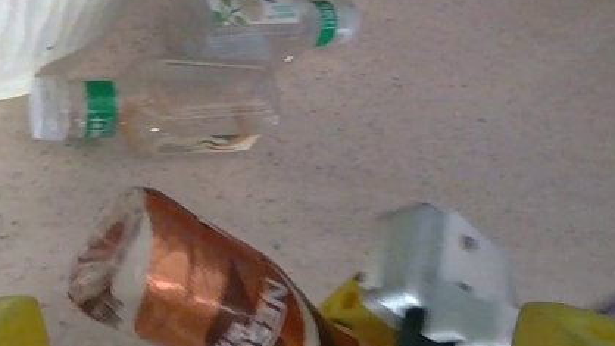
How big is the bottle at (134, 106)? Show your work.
Physical size ≈ 16.1 cm
Edges: (30, 106), (277, 106)
Size in the image = 277 - 30 = 247 px
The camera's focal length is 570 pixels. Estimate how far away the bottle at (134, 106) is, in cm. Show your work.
Distance from the camera = focal length · physical size / size in the image = 570 · 16.1 / 247 = 37.2 cm
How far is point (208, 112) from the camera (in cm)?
38.6
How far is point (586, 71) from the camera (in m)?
0.719
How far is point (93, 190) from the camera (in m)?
0.377
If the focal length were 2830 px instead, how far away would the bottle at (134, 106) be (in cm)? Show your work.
Distance from the camera = focal length · physical size / size in the image = 2830 · 16.1 / 247 = 184.5 cm
